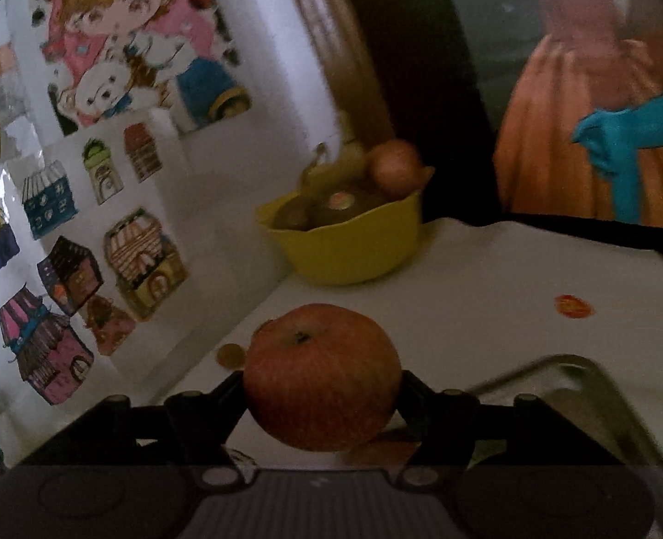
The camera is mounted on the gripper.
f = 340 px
How far away from the viewer does the red apple at (322,375) sit, in cm? It may not be in the frame, in which case answer "can't see it". Answer: About 10.3cm
Depth reading at the point at (156,46), in cm? Answer: About 29.7cm
Does the photo show a small sticker? Answer: Yes
what is distance between the sticker-covered wall at (87,233) and the point at (343,168)
Answer in cm. It may not be in the frame, in which case answer "can't see it". Answer: About 26.7cm
